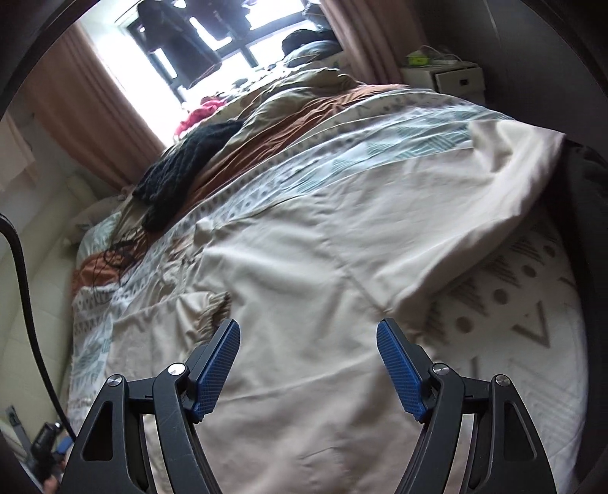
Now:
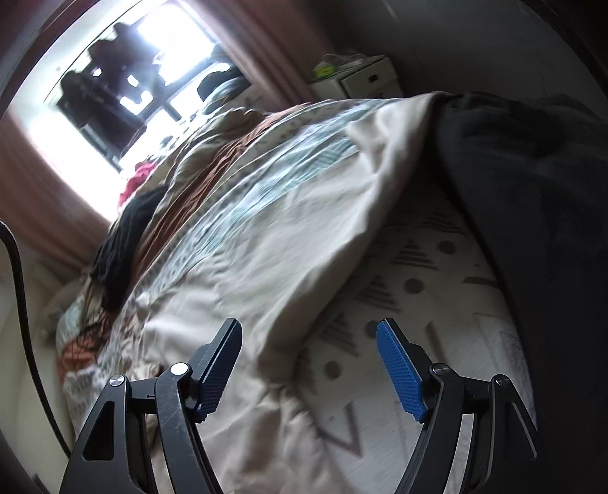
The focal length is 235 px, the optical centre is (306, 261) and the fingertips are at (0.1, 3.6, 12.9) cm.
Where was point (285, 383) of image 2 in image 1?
[419, 330]
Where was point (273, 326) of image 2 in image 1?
[426, 273]
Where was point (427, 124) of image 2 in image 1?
[559, 156]
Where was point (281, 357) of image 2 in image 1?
[424, 304]
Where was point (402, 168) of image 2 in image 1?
[543, 181]
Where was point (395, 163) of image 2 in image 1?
[540, 175]
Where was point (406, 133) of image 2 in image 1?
[547, 156]
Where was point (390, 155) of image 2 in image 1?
[536, 167]
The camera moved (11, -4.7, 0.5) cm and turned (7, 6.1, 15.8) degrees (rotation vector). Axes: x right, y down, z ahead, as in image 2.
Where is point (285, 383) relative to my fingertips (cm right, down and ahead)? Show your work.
Match in image 1: (419, 330)
Lens distortion: too large to triangulate
Depth ~ 17.4 cm
Right of the camera ~ -1.7 cm
Down from the camera ~ 10.0 cm
Offset = (right, down, depth) - fingertips = (-1.7, 10.0, 17.4) - (0.1, 3.6, 12.9) = (-1.8, 6.4, 4.5) cm
Between the fingers? no
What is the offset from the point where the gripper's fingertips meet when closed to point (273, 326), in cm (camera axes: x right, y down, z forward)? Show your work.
Match in image 1: (426, 273)
Lens distortion: too large to triangulate
Depth ~ 17.5 cm
Right of the camera ~ -2.6 cm
Down from the camera ~ 5.0 cm
Offset = (right, down, depth) - fingertips = (-2.6, 5.0, 17.5) - (0.1, 3.6, 12.9) = (-2.7, 1.4, 4.6) cm
Between the fingers? no
